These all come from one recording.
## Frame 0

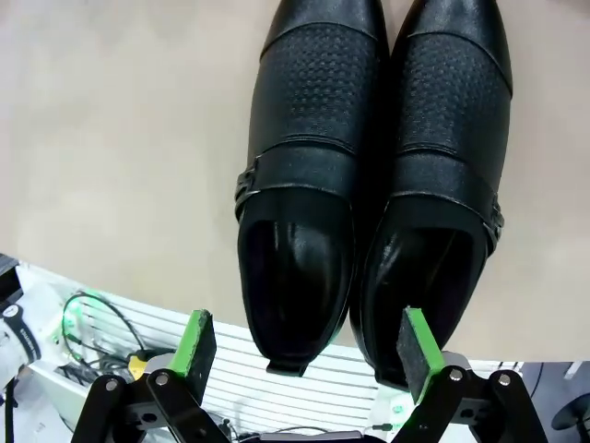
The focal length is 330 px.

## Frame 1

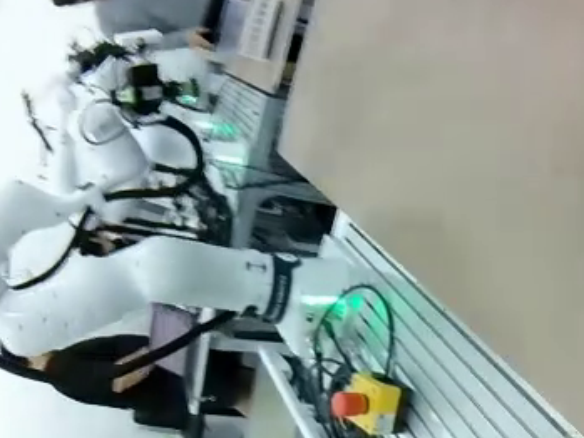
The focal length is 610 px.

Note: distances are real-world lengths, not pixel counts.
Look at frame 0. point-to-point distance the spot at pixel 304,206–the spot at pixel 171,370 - 3.6 inches.
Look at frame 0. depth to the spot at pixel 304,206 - 6.0 inches.
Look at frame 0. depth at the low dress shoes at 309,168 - 6.1 inches.
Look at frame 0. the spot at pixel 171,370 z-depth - 3.7 inches.
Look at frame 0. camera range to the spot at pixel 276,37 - 7.2 inches.
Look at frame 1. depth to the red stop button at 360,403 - 32.4 inches.
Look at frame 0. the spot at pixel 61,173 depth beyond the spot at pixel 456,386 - 8.3 inches.
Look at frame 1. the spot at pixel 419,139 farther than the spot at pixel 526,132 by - 7.1 inches.
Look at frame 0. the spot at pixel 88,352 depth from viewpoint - 23.3 inches.
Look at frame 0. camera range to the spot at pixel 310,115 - 6.4 inches.
